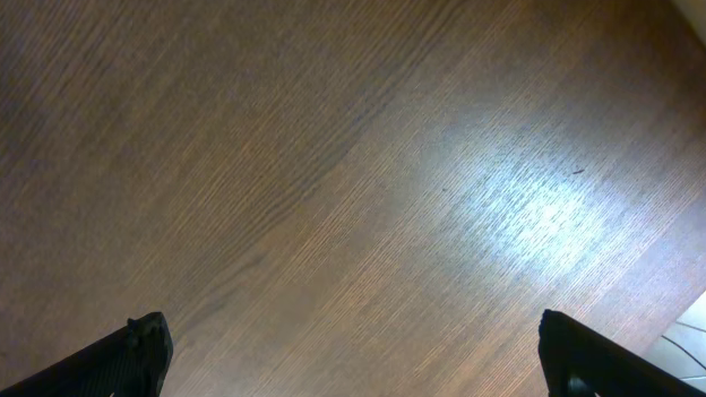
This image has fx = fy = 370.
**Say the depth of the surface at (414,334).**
About 13.3in.

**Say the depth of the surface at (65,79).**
About 9.9in.

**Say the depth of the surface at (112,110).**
About 10.2in.

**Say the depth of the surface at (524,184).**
About 12.5in.

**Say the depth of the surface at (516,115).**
About 11.9in.

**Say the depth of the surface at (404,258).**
About 12.5in.

